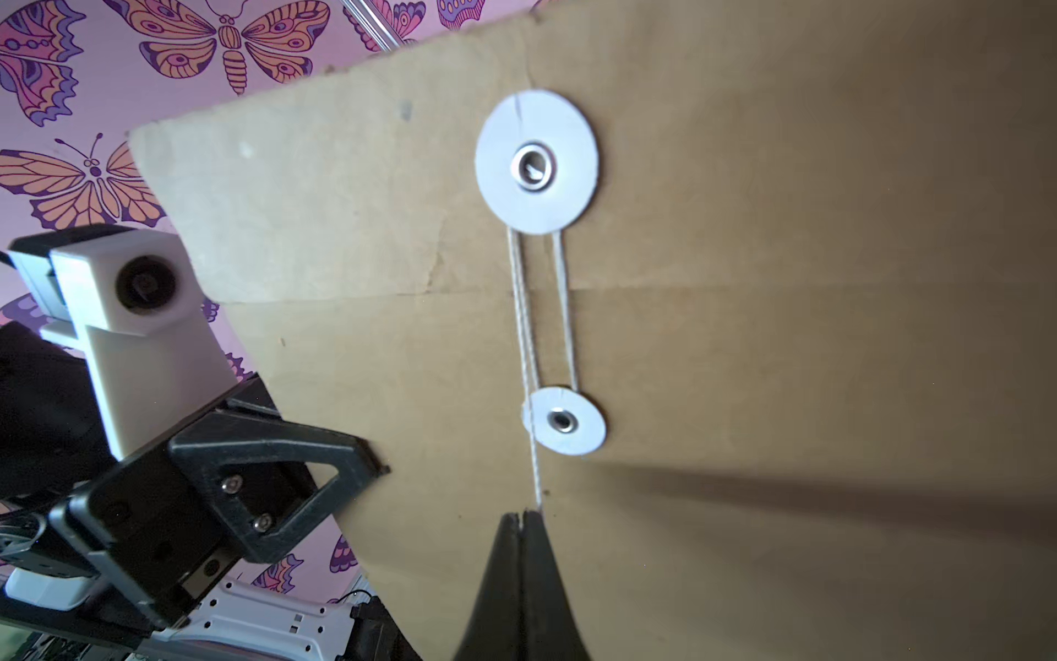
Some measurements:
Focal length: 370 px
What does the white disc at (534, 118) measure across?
I'd put it at 24mm.

